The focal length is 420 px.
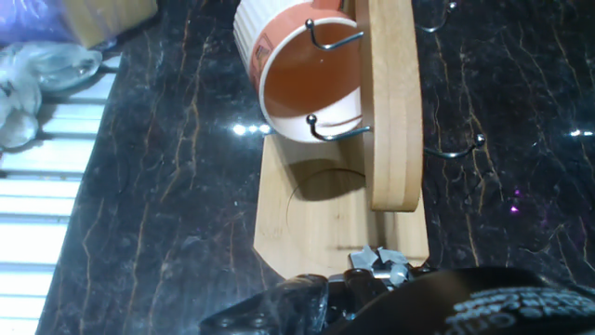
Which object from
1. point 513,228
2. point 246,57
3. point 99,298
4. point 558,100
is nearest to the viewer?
point 246,57

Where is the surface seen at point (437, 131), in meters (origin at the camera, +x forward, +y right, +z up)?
(0.433, 0.137, 0.040)

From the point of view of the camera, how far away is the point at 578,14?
527 mm

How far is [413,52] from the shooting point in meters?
0.185

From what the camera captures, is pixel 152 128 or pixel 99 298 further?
pixel 152 128

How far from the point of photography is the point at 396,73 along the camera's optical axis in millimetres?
181

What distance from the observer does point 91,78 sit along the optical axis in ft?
1.487

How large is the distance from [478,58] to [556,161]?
0.475ft

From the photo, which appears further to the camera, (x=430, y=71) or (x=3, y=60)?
(x=430, y=71)

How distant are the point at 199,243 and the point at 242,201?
53 millimetres

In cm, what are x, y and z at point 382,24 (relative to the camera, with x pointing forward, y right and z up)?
(19.1, 3.6, 6.6)

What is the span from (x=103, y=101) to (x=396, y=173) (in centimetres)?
37.0

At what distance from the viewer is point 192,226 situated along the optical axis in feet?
1.233

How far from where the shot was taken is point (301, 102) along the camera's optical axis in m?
0.311

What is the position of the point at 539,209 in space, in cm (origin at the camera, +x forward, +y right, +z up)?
(39.4, 22.0, -3.7)

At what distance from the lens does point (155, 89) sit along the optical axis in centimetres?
44.8

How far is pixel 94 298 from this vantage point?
34.4 cm

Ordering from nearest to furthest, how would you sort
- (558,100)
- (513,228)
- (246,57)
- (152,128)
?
(246,57) < (513,228) < (152,128) < (558,100)

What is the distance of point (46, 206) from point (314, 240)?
9.60 inches

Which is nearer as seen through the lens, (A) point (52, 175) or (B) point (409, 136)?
(B) point (409, 136)

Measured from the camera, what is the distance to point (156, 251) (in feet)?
1.194

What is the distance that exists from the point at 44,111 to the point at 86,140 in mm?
63

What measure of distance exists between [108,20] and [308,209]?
29.0 cm
